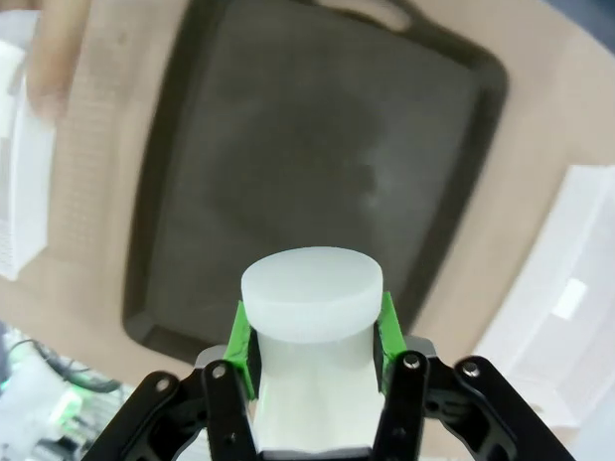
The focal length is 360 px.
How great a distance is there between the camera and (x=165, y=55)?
0.290 metres

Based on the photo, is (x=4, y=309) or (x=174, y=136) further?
(x=4, y=309)

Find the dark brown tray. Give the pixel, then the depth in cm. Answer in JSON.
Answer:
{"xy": [321, 159], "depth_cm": 32.0}

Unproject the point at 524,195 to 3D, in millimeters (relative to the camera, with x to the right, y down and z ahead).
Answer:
(226, -38, 329)

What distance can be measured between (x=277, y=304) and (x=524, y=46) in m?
0.351

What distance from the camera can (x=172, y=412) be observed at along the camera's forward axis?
0.096 m

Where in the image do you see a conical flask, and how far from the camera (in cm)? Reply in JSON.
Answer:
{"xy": [311, 289], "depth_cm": 12.3}

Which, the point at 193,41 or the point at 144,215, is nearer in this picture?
the point at 193,41

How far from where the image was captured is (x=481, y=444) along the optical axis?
8.5cm

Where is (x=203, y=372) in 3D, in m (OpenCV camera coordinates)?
(-0.034, 0.046, 0.108)

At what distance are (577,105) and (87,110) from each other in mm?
515

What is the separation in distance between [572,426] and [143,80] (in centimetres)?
67.9

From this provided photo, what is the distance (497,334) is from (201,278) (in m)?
0.347

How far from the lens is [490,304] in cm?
36.9

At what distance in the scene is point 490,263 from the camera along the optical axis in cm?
35.3

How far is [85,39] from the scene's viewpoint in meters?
0.281

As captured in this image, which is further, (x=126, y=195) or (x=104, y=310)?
(x=104, y=310)

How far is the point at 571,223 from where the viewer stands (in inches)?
13.24

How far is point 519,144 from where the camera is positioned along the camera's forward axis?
313mm
